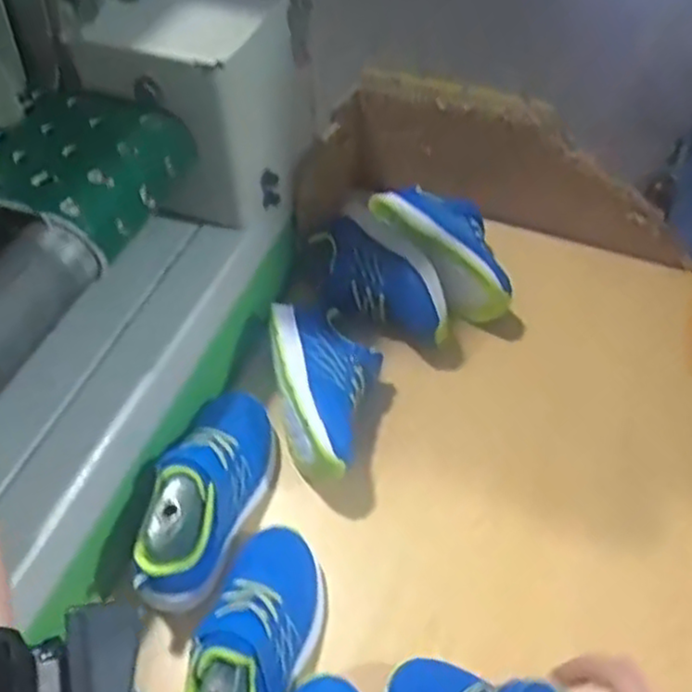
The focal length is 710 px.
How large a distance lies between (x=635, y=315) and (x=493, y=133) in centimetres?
25.1

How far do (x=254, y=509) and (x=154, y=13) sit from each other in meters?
0.410

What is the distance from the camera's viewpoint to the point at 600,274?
2.463 ft

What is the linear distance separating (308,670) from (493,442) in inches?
10.51

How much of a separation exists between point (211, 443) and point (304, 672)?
19.0 cm

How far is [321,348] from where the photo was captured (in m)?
0.646

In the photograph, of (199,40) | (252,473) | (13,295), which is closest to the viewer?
(13,295)

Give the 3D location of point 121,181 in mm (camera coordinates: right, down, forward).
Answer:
(-166, -122, 525)

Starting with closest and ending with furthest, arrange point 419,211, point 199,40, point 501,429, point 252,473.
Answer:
point 199,40
point 252,473
point 501,429
point 419,211

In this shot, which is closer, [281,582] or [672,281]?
[281,582]

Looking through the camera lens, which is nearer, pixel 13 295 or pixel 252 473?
pixel 13 295

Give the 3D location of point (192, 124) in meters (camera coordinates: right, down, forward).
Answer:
(-0.124, -0.178, 0.571)

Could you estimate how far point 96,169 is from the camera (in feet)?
1.708

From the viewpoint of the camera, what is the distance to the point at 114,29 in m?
0.543

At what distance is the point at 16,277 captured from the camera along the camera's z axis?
451mm

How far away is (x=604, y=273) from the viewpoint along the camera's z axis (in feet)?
2.471

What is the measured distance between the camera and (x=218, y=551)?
1.839ft

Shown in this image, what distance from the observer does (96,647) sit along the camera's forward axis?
0.980 ft

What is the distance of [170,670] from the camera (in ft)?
1.772

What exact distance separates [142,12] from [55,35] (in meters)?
0.069

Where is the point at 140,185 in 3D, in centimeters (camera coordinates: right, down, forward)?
(-15.5, -12.1, 53.4)

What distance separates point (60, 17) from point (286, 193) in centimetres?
23.5

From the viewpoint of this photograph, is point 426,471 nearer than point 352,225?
Yes
